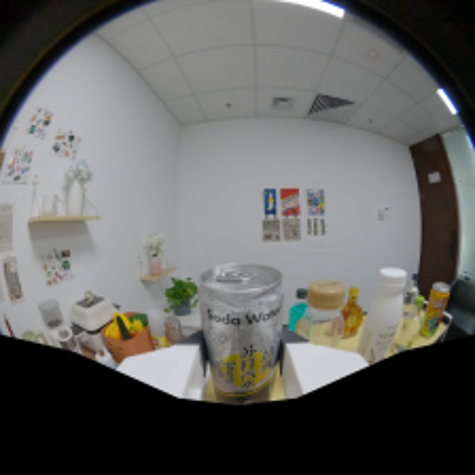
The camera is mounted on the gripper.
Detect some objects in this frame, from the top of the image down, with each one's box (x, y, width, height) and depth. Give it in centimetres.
- white vase: [151, 257, 10, 19]; 130.1 cm
- green potted plant: [163, 278, 34, 38]; 129.0 cm
- clear jar with tan lid: [303, 280, 43, 68]; 14.5 cm
- teal bottle: [288, 288, 19, 45]; 26.9 cm
- amber glass bottle: [341, 288, 22, 51]; 25.3 cm
- clear glass cup: [165, 316, 19, 28]; 59.0 cm
- brown basket: [102, 324, 53, 39]; 48.0 cm

